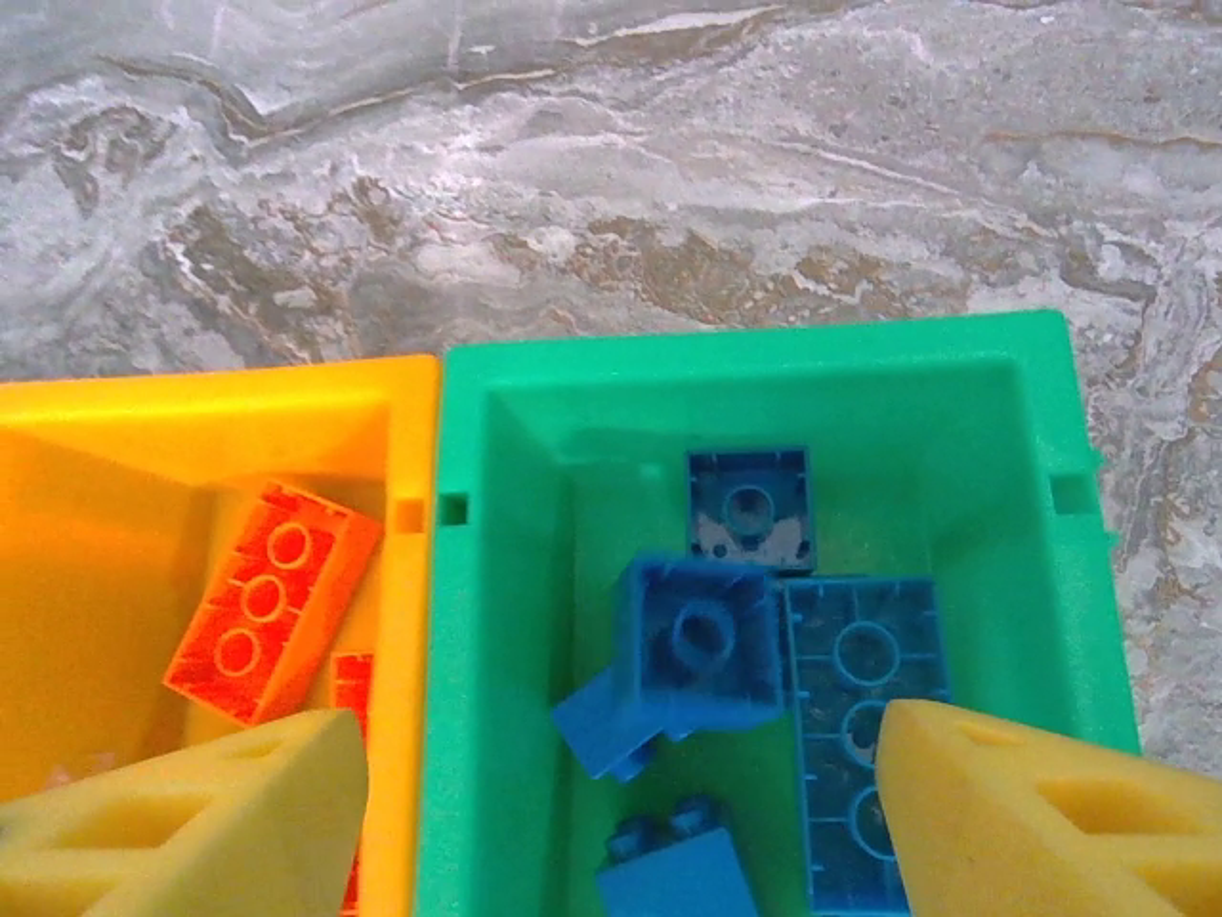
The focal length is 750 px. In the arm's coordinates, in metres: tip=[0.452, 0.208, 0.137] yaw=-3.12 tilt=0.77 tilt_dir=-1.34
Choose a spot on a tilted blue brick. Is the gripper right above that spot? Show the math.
Tilted blue brick: pixel (688, 650)
Going straight down, the gripper lands at: (682, 721)
Offset right in the image ~ 0.001 m
Offset up in the image ~ 0.014 m
Image right, in the arm's axes = (cos(yaw), sin(yaw)) = (cos(-3.12), sin(-3.12)) = (-1.000, -0.022)
Image up, in the arm's axes = (-sin(yaw), cos(yaw)) = (0.022, -1.000)
Move = offset right * image right + offset up * image up = 0.001 * (-1.000, -0.022) + 0.014 * (0.022, -1.000) = (-0.001, -0.014) m
New position = tip + move = (0.452, 0.208) + (-0.001, -0.014) = (0.451, 0.194) m
Distance to move = sqrt((-0.001)**2 + (-0.014)**2) = 0.014 m
Lined up (within 0.02 m)? 0.014 < 0.02, so yes
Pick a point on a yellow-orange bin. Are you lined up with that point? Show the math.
Yellow-orange bin: pixel (230, 405)
Going straight down, the gripper lands at: (682, 721)
Offset right in the image ~ -0.094 m
Offset up in the image ~ 0.067 m
Image right, in the arm's axes = (cos(yaw), sin(yaw)) = (cos(-3.12), sin(-3.12)) = (-1.000, -0.022)
Image up, in the arm's axes = (-sin(yaw), cos(yaw)) = (0.022, -1.000)
Move = offset right * image right + offset up * image up = -0.094 * (-1.000, -0.022) + 0.067 * (0.022, -1.000) = (0.095, -0.065) m
New position = tip + move = (0.452, 0.208) + (0.095, -0.065) = (0.547, 0.143) m
Distance to move = sqrt(0.095**2 + (-0.065)**2) = 0.115 m
Lined up (within 0.02 m)? 0.115 >= 0.02, so no
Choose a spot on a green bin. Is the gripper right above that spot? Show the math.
Green bin: pixel (764, 354)
Going straight down, the gripper lands at: (682, 721)
Offset right in the image ~ 0.021 m
Offset up in the image ~ 0.068 m
Image right, in the arm's axes = (cos(yaw), sin(yaw)) = (cos(-3.12), sin(-3.12)) = (-1.000, -0.022)
Image up, in the arm's axes = (-sin(yaw), cos(yaw)) = (0.022, -1.000)
Move = offset right * image right + offset up * image up = 0.021 * (-1.000, -0.022) + 0.068 * (0.022, -1.000) = (-0.020, -0.068) m
New position = tip + move = (0.452, 0.208) + (-0.020, -0.068) = (0.432, 0.140) m
Distance to move = sqrt((-0.020)**2 + (-0.068)**2) = 0.071 m
Lined up (within 0.02 m)? 0.071 >= 0.02, so no
